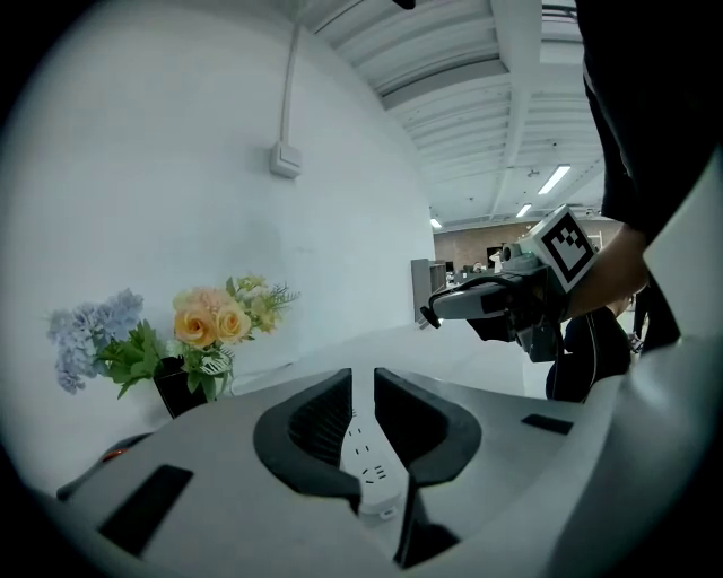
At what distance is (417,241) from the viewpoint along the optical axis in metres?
1.518

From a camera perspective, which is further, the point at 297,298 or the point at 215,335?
the point at 297,298

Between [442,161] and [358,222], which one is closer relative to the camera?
[358,222]

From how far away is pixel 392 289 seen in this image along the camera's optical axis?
1013 millimetres

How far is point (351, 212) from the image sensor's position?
0.711 meters

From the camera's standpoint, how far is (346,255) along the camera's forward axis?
0.675m

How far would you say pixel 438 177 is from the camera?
9.325 feet

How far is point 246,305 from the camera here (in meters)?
0.204

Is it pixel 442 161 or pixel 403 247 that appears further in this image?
pixel 442 161

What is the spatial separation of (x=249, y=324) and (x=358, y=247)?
0.626 metres

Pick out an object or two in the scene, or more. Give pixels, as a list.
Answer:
- strip (364, 446)

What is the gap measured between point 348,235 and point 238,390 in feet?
2.093

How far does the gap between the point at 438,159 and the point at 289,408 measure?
11.076 feet

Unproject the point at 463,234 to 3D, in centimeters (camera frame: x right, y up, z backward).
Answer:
(302.3, 159.5, -454.3)

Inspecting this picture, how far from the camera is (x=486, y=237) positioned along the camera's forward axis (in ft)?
14.233

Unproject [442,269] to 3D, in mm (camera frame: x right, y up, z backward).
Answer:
(890, 204, -1797)

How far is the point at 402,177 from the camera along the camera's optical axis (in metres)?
1.324

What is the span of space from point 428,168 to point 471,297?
11.104 feet
